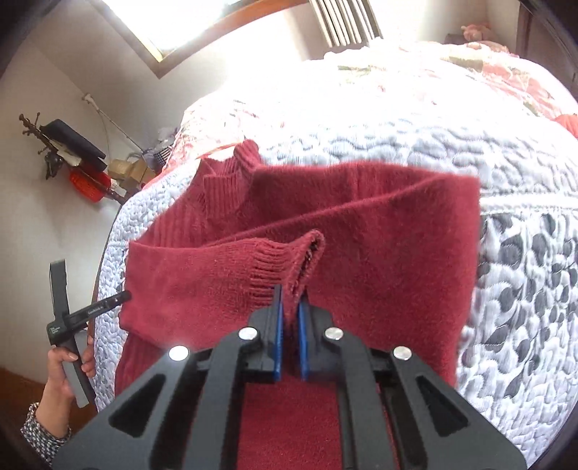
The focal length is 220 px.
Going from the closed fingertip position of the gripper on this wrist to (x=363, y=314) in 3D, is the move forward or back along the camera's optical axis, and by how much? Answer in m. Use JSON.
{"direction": "forward", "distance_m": 0.029}

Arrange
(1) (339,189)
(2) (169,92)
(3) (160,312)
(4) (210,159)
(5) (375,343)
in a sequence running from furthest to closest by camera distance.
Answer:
(2) (169,92), (4) (210,159), (3) (160,312), (1) (339,189), (5) (375,343)

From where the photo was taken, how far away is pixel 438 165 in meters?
0.154

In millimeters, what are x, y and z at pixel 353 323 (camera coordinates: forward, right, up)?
(159, 49, -66)

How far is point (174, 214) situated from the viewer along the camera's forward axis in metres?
0.321

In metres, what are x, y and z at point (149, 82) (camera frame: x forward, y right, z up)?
(1.354, -1.305, 1.443)

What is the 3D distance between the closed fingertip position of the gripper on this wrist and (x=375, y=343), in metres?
0.076

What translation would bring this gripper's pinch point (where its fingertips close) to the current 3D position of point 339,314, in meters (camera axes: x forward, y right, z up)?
(0.037, 0.038, -0.024)

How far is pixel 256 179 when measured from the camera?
0.213 meters

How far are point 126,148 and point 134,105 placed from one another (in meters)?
0.619

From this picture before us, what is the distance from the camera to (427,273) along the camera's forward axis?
13.0cm

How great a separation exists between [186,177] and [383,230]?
353 millimetres

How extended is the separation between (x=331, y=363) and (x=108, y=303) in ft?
1.275

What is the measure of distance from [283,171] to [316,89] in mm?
742

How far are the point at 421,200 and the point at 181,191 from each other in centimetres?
36.3

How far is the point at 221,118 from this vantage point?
0.903 metres

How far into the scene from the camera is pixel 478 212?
0.388 ft

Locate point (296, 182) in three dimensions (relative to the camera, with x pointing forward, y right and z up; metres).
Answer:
(0.196, 0.005, 0.051)

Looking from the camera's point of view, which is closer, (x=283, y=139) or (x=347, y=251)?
(x=347, y=251)

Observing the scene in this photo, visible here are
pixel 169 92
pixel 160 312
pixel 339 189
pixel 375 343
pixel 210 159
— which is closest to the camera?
pixel 375 343

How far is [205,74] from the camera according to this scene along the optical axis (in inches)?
53.62

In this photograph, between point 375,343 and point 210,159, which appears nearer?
point 375,343

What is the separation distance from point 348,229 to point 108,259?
0.604m

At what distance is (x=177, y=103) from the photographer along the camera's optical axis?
1.611 meters

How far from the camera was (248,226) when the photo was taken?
0.238 metres

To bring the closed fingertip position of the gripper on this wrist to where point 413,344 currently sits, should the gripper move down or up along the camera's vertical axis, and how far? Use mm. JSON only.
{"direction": "down", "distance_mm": 35}

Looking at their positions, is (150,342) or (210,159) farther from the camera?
(210,159)
